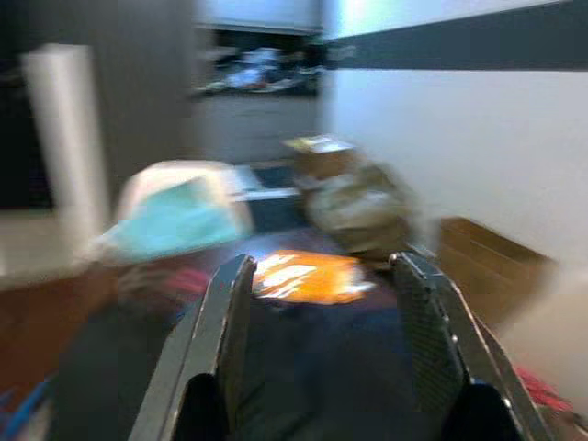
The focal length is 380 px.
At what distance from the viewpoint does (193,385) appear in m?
0.066

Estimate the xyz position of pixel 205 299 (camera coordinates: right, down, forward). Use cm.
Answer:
(-2.1, 1.8, 8.4)

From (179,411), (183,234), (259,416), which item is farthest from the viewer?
(183,234)

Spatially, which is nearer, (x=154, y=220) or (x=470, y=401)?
(x=470, y=401)

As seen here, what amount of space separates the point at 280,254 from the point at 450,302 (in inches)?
21.77

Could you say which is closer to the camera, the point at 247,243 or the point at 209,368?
the point at 209,368

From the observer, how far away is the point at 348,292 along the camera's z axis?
51.3 cm

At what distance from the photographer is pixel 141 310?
1.083 feet

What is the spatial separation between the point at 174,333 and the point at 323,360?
212mm

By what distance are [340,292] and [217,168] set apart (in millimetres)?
634

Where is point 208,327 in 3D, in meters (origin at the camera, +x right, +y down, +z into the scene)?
(-0.018, 0.022, 0.076)

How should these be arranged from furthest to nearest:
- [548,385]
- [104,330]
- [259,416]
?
1. [548,385]
2. [104,330]
3. [259,416]

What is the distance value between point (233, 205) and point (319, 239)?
0.358 meters

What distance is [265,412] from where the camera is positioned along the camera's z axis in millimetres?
227

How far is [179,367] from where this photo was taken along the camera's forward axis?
69mm

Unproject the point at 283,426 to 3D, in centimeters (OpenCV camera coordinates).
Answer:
(-0.9, 12.0, 21.6)

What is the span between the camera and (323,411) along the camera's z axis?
0.762 ft

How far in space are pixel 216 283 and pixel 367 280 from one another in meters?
0.475

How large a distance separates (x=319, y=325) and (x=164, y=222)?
66.4cm

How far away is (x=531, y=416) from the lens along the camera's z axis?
0.208 feet

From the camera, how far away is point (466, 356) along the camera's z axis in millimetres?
70

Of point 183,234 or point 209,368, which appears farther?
point 183,234

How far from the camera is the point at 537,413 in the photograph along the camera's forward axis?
0.063 metres
